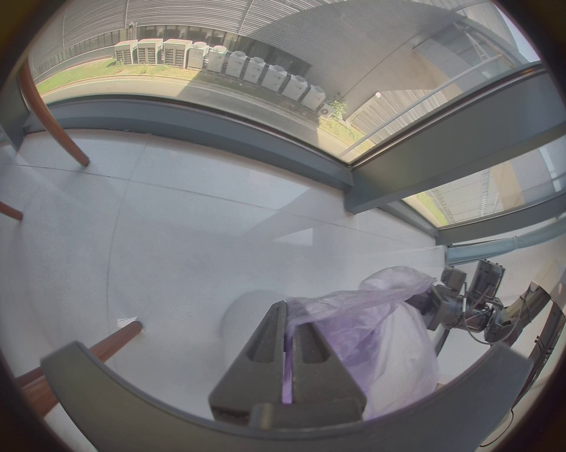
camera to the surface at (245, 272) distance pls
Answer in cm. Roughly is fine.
~33 cm
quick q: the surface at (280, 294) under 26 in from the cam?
Yes
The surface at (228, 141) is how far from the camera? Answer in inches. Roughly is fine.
~13 in
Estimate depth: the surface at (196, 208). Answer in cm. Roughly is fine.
~31 cm
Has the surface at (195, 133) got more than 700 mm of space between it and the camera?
No
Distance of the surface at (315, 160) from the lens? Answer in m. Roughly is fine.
~0.44 m
